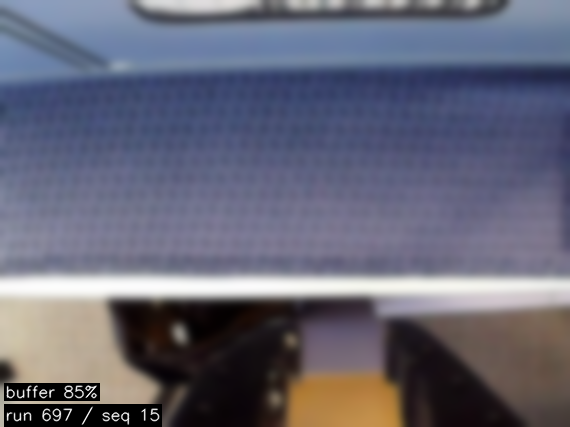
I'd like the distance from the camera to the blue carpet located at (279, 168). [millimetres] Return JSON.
{"estimate_mm": 324}
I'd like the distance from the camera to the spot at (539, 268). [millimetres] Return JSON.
{"estimate_mm": 316}
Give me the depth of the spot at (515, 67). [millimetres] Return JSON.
{"estimate_mm": 305}
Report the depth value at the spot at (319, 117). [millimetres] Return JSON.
{"estimate_mm": 319}
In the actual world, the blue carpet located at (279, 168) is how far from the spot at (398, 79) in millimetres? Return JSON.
{"estimate_mm": 71}
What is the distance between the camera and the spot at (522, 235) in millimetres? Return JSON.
{"estimate_mm": 316}
